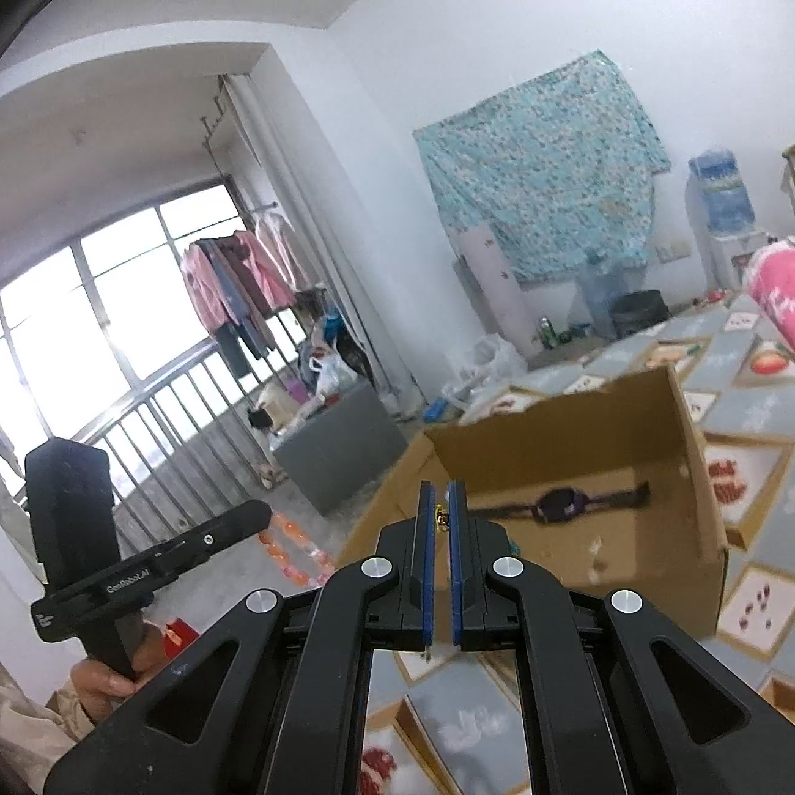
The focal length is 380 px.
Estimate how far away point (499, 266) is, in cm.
190.3
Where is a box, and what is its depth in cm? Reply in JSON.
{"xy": [560, 441], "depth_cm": 39.0}
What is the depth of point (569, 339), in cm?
200.7
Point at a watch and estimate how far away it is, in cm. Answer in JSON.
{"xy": [560, 505], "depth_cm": 36.4}
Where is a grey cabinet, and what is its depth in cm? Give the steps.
Position in the image: (340, 453)
Endpoints: (295, 483), (387, 414)
Size in the image = sqrt((387 - 295)^2 + (483 - 414)^2) = 115 px
Actual size: about 52.0 cm
Distance from the camera = focal length * actual size / size in the image = 380 * 52.0 / 115 = 171.8 cm
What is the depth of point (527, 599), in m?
0.07
